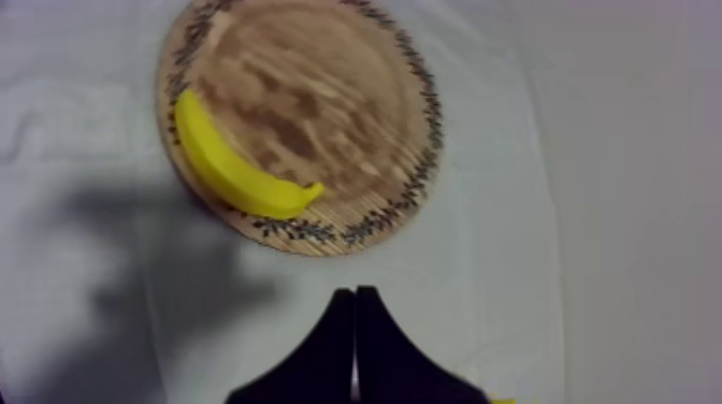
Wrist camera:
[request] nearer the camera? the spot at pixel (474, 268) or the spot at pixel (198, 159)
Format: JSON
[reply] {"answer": "spot at pixel (198, 159)"}
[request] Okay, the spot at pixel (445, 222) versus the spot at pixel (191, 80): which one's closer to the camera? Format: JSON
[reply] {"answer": "spot at pixel (191, 80)"}
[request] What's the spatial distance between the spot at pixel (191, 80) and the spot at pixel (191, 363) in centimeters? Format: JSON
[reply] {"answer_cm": 24}
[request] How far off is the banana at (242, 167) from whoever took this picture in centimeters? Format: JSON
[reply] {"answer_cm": 30}
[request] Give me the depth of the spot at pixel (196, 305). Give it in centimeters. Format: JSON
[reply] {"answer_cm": 31}
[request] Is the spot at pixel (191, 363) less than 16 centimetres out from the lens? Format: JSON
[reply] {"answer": false}
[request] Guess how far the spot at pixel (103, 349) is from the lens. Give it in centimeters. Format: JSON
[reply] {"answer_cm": 26}
